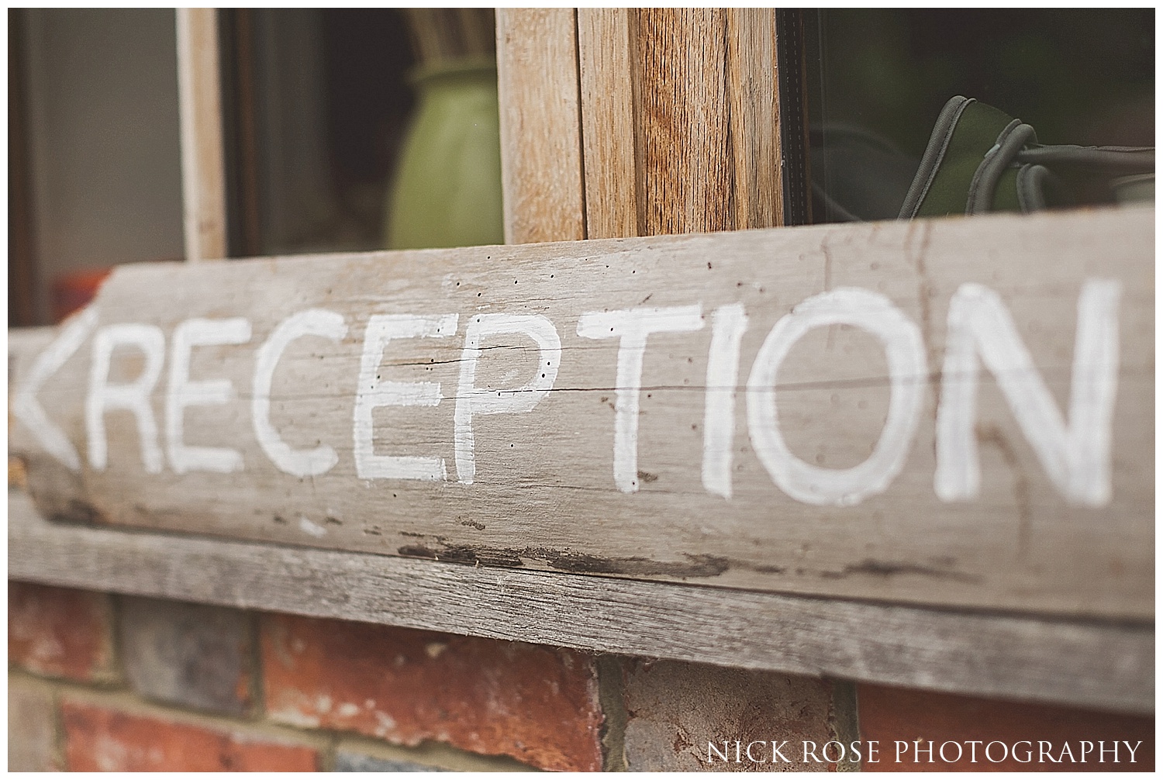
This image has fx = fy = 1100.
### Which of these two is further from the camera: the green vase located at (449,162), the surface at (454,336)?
In this photo, of the green vase located at (449,162) and the surface at (454,336), the more distant one is the green vase located at (449,162).

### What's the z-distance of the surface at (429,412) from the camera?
From the lens, the surface at (429,412) is about 722 millimetres away.

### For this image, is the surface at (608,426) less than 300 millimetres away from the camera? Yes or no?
No.

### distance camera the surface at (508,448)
The z-distance from the camera to the surface at (508,448) is 700 millimetres.

